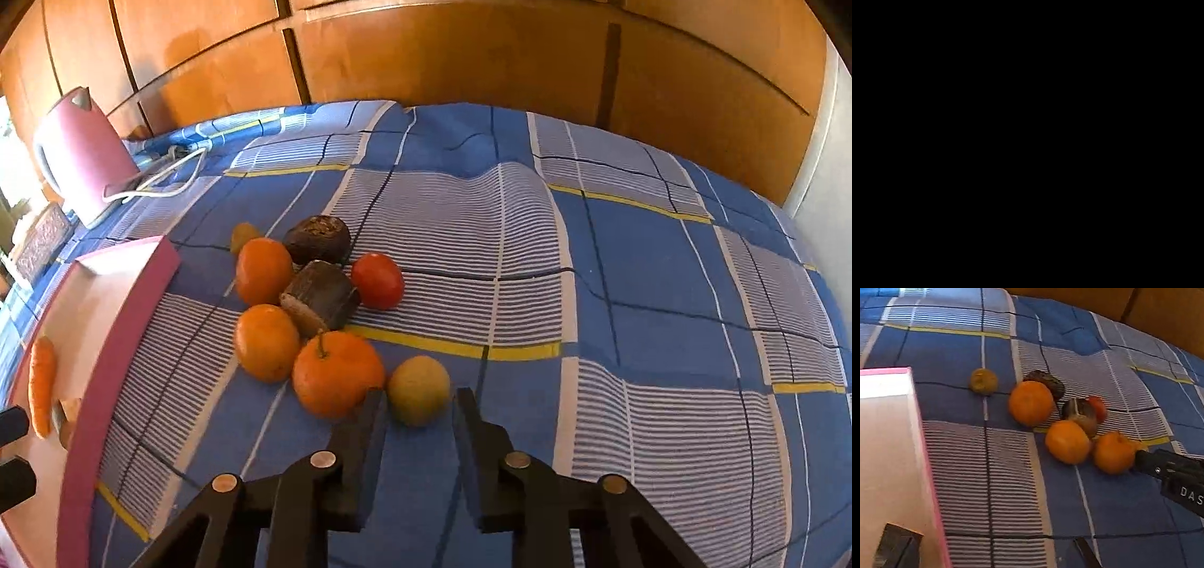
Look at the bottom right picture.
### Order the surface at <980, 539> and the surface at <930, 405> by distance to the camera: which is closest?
The surface at <980, 539>.

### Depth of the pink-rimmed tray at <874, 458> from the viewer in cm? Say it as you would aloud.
Nineteen centimetres.

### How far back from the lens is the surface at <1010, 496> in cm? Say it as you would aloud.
Twenty-one centimetres.

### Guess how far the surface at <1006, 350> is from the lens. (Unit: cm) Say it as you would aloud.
Thirty-five centimetres.

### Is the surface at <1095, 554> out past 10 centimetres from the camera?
Yes.

